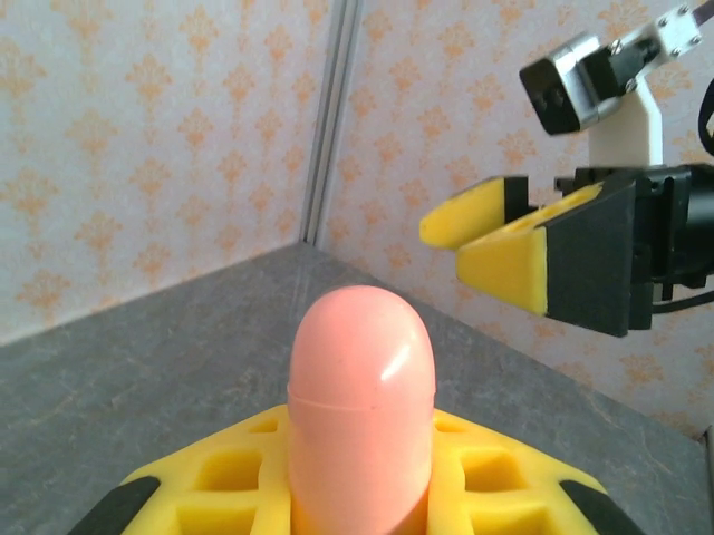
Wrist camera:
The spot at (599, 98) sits 204 millimeters from the camera.
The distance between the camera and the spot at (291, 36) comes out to 678 millimeters.
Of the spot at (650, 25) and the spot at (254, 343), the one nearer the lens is the spot at (650, 25).
